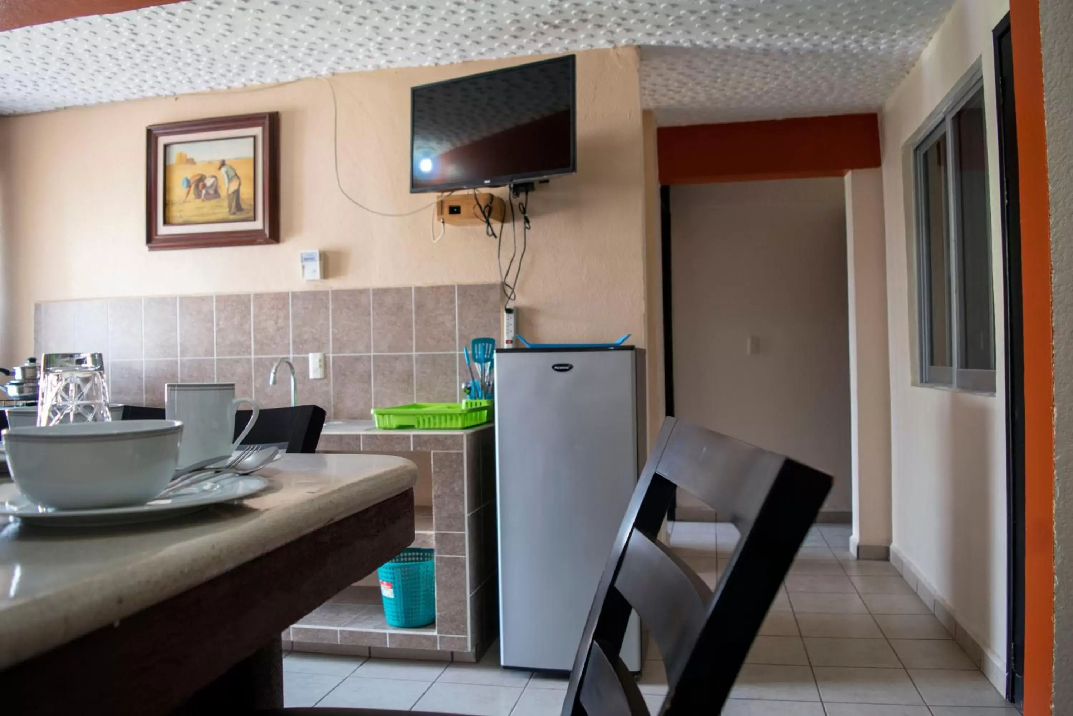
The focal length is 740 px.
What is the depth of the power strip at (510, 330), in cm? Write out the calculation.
Opposite edges: (510, 306), (510, 348)
Real span: about 16.3 cm
Span in pixels = 348 - 306 = 42 px
Distance = focal length * real span / span in pixels = 740 * 16.3 / 42 = 287.2 cm
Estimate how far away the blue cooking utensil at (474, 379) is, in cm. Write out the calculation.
Opposite edges: (463, 348), (476, 399)
Real span: about 20.9 cm
Span in pixels = sqrt((476 - 463)^2 + (399 - 348)^2) = 53 px
Distance = focal length * real span / span in pixels = 740 * 20.9 / 53 = 291.8 cm
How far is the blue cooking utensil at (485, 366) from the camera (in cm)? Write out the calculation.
Opposite edges: (484, 337), (481, 398)
Real span: about 24.5 cm
Span in pixels = sqrt((484 - 481)^2 + (398 - 337)^2) = 61 px
Distance = focal length * real span / span in pixels = 740 * 24.5 / 61 = 297.2 cm
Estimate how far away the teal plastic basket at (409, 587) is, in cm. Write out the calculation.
Opposite edges: (408, 547), (408, 628)
Real span: about 28.7 cm
Span in pixels = 628 - 547 = 81 px
Distance = focal length * real span / span in pixels = 740 * 28.7 / 81 = 262.2 cm
